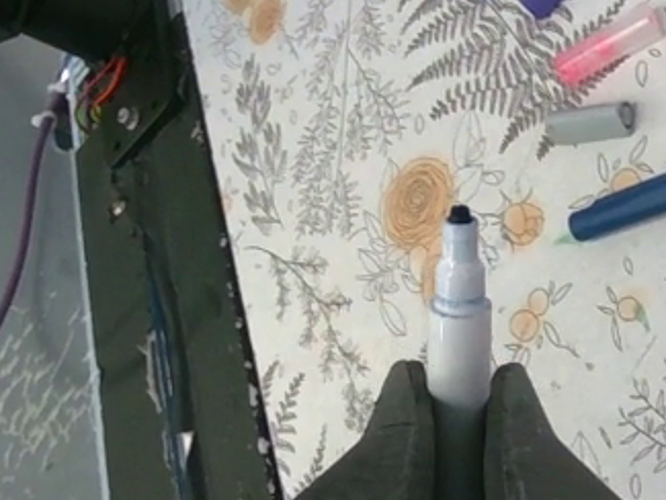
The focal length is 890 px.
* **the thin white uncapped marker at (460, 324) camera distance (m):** 0.119
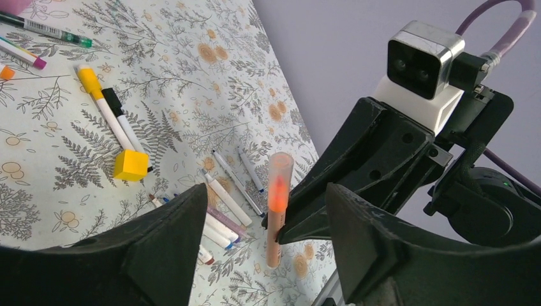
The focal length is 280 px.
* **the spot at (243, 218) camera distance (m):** 0.401
